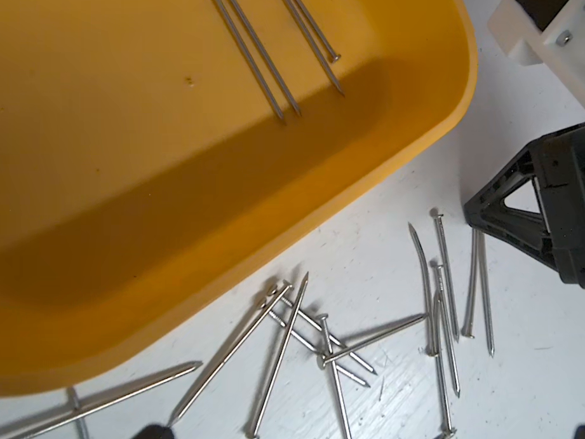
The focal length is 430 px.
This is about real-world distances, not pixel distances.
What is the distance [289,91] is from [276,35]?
3.0 cm

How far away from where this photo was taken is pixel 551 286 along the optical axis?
28.3 centimetres

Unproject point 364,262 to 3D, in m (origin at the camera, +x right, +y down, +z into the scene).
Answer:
(0.042, 0.023, 0.240)

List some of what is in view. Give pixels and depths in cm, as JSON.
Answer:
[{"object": "loose nails", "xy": [277, 357], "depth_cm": 21.3}, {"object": "box", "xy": [71, 93], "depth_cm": 20.3}]

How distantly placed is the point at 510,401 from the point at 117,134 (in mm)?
266

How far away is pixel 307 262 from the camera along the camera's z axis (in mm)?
230

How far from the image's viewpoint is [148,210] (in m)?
0.21

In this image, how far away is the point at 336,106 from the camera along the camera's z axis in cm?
24.2

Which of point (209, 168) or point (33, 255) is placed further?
point (209, 168)

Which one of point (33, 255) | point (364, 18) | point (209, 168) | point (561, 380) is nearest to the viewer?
point (33, 255)

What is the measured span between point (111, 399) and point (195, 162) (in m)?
0.10

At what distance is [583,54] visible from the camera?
7.49 inches

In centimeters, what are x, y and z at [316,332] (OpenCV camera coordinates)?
(1.4, 5.4, 22.6)

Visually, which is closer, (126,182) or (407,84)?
(126,182)

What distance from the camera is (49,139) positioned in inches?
7.80

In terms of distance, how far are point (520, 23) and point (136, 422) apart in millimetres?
250

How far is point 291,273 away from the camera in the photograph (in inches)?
8.91

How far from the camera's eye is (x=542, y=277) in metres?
0.28
